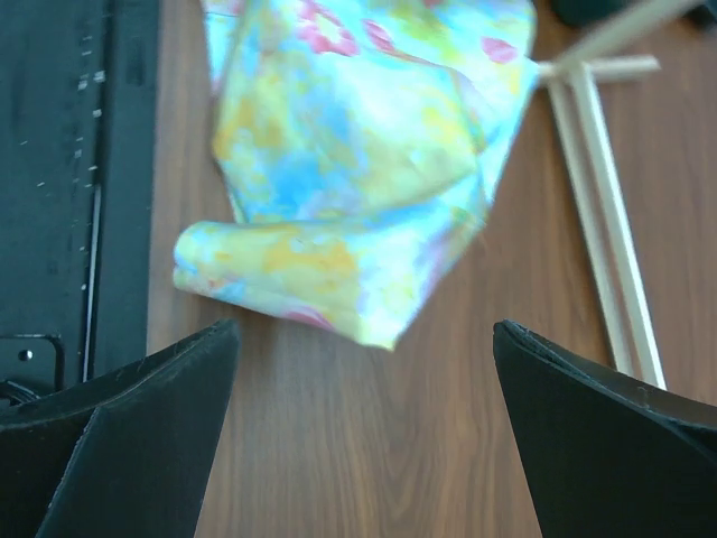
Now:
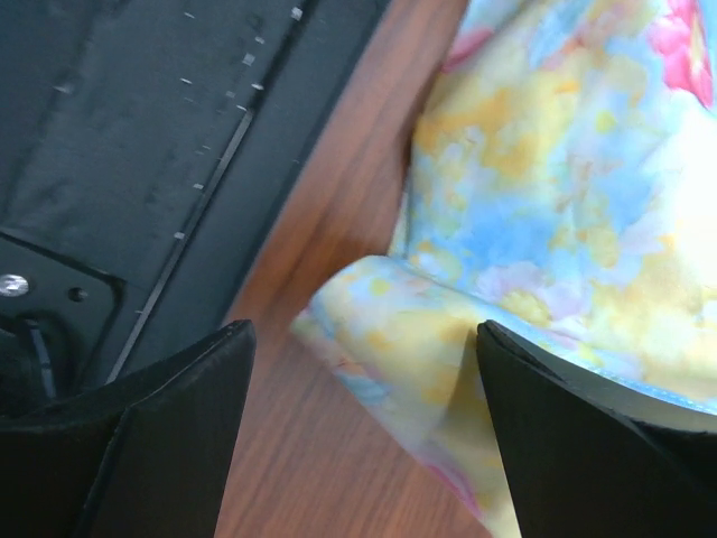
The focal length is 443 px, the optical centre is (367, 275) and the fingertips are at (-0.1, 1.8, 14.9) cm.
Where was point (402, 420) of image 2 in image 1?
[261, 296]
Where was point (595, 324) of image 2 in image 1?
[370, 203]
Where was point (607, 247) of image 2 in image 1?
[347, 154]
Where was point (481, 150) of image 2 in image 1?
[252, 139]
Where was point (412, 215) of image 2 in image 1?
[240, 203]
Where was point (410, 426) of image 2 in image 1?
[267, 296]
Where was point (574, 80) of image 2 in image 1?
[274, 74]
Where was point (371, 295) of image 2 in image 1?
[207, 235]
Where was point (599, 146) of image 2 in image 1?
[307, 101]
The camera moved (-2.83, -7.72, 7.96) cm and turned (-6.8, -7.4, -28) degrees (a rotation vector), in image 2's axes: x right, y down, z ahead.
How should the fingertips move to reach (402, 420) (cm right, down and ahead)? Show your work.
Same point in image 1: (261, 296)
Lens distortion: small
With the camera's turn undone = (261, 296) rotated by (6.8, 7.4, 28) degrees = (332, 208)
Shift in y = 208 − 420 = -212 px
Pixels from centre = 208 − 275 = -67 px
Depth = (focal length × move down − pixels from centre × move ahead) ÷ shift = (443 × (-7.72) − (-67) × 7.96) ÷ (-212) = (-3419.96 − (-533.32)) ÷ (-212) = -2886.64 ÷ (-212) = 13.6 cm
Right of the camera = (x − centre x) × depth ÷ focal length = (402 − 367) × 13.6 ÷ 443 = 1.1 cm
Down from the camera = (y − centre y) × depth ÷ focal length = (420 − 275) × 13.6 ÷ 443 = 4.5 cm
From the fingertips = (right, down, depth) − fingertips = (1.1, 4.5, 13.6) − (-0.1, 1.8, 14.9) = (1.2, 2.7, -1.3) cm
Between the fingers? maybe
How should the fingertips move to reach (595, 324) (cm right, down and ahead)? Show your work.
Same point in image 1: (370, 203)
Lens distortion: small
With the camera's turn undone = (370, 203) rotated by (6.8, 7.4, 28) degrees = (474, 173)
Shift in y = 173 − 324 = -151 px
Pixels from centre = 173 − 275 = -102 px
Depth = (focal length × move down − pixels from centre × move ahead) ÷ shift = (443 × (-7.72) − (-102) × 7.96) ÷ (-151) = (-3419.96 − (-811.92)) ÷ (-151) = -2608.04 ÷ (-151) = 17.3 cm
Right of the camera = (x − centre x) × depth ÷ focal length = (595 − 367) × 17.3 ÷ 443 = 8.9 cm
Down from the camera = (y − centre y) × depth ÷ focal length = (324 − 275) × 17.3 ÷ 443 = 1.9 cm
From the fingertips = (right, down, depth) − fingertips = (8.9, 1.9, 17.3) − (-0.1, 1.8, 14.9) = (9.0, 0.1, 2.4) cm
Between the fingers? no
